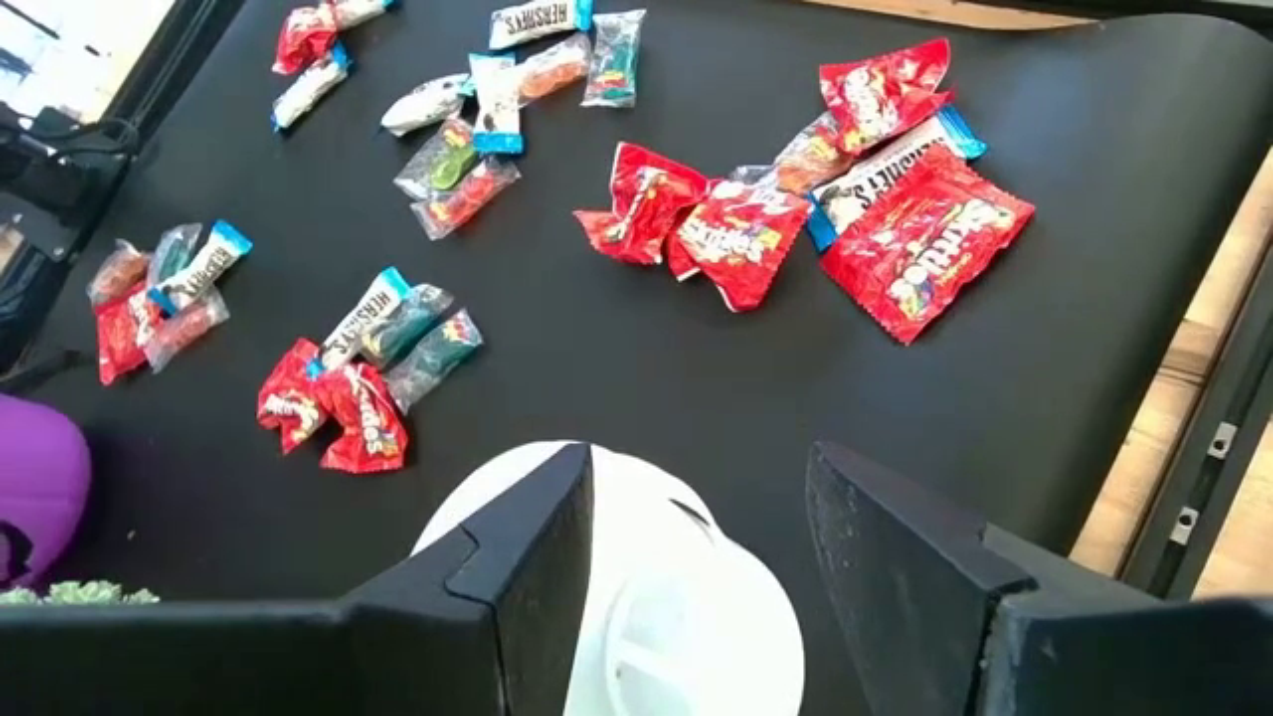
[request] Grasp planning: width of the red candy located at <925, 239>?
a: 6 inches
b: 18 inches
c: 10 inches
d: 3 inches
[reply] d
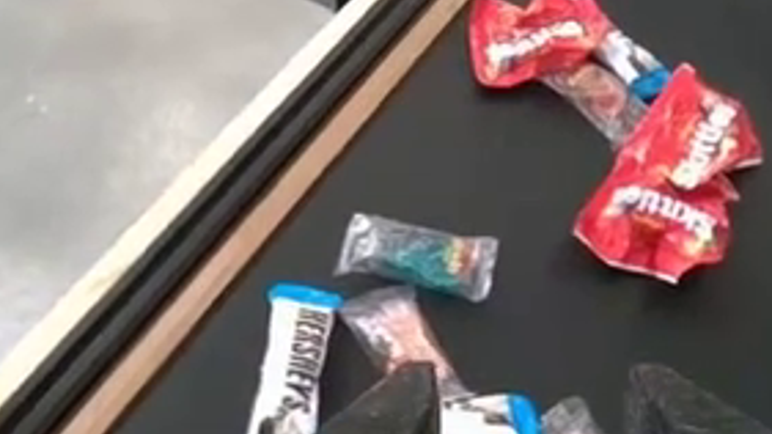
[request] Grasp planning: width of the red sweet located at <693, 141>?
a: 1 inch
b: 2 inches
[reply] b
